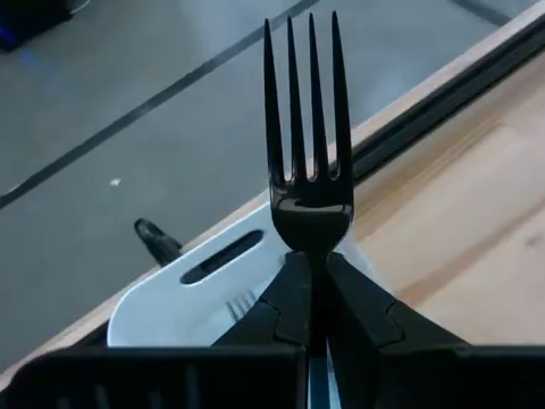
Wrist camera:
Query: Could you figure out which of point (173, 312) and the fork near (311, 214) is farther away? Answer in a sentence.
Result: Measured from the camera, the farther of point (173, 312) and the fork near (311, 214) is point (173, 312).
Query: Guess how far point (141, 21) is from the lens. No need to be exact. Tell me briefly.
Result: The image puts point (141, 21) at a depth of 82 inches.
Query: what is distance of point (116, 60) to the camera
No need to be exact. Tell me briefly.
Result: The distance from the camera to point (116, 60) is 77 inches.
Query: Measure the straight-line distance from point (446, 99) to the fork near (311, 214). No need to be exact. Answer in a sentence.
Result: A string stretched from point (446, 99) to the fork near (311, 214) would measure 10 inches.
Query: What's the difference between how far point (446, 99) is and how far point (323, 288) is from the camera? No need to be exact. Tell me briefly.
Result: Depth-wise, point (446, 99) exceeds point (323, 288) by 8 inches.
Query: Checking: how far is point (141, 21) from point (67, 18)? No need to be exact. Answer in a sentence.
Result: In the real scene, point (141, 21) and point (67, 18) are separated by 20 inches, point to point.
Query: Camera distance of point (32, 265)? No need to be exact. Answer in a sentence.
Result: The distance between the camera and point (32, 265) comes out to 58 inches.
